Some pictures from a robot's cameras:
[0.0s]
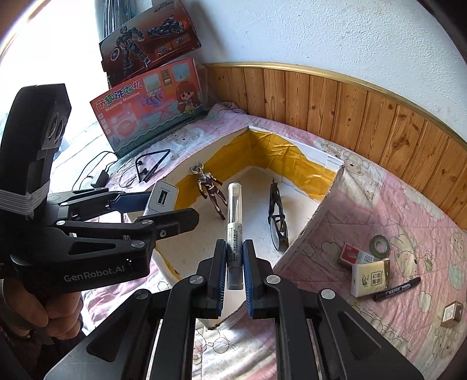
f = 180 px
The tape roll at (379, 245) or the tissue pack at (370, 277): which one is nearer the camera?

the tissue pack

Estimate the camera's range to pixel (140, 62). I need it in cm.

52.2 cm

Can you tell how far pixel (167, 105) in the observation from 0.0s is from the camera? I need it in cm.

67.5 cm

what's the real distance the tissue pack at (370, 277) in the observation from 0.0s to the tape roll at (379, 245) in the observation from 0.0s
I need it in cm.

9.7 cm

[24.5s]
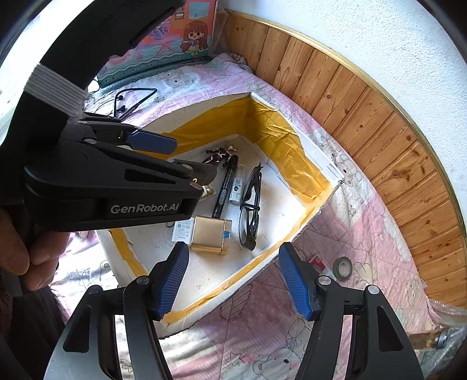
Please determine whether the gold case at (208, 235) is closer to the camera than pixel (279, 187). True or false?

true

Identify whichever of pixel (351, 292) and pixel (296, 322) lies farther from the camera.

pixel (296, 322)

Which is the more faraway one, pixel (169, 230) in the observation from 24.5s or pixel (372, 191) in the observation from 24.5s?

pixel (372, 191) in the observation from 24.5s

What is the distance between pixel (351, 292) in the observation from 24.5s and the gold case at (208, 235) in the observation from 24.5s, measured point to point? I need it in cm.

19.5 cm

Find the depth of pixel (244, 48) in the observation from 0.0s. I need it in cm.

49.2 cm

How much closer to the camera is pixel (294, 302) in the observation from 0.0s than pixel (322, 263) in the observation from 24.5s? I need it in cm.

21.5 cm

